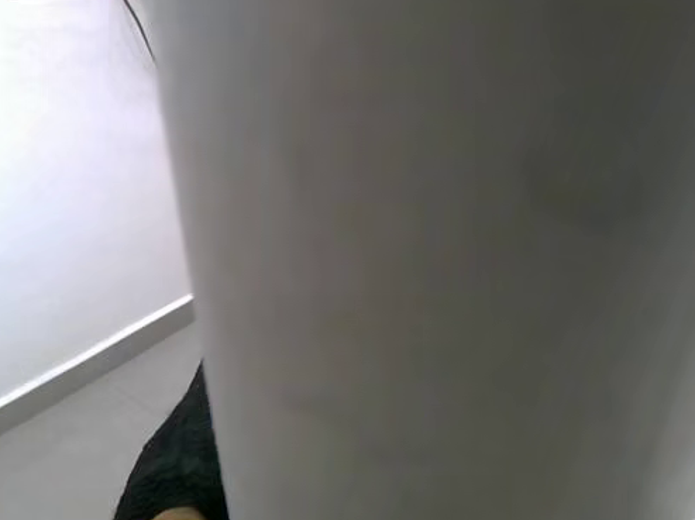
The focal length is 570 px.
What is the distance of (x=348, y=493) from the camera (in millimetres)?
56

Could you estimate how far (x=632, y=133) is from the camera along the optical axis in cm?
4.1

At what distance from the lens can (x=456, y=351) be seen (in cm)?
4.8

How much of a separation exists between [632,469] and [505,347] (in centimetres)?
2.0

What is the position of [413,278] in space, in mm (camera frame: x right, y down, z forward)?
(5, 2, 47)

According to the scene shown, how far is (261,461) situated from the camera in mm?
60

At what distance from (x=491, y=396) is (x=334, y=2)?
0.034m

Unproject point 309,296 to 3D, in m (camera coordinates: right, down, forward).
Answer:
(-0.003, 0.003, 0.051)

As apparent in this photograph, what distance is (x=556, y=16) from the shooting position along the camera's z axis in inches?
1.53

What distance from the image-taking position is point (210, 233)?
5.4 cm

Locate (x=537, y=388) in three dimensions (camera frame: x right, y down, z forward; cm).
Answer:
(1.6, 1.1, 4.8)

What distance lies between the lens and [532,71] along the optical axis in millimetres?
40

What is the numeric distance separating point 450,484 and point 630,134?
0.111 feet

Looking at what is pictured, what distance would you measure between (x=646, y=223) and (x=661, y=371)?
0.047ft

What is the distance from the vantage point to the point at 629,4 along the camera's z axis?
38 millimetres

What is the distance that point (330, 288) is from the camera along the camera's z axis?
0.049 metres
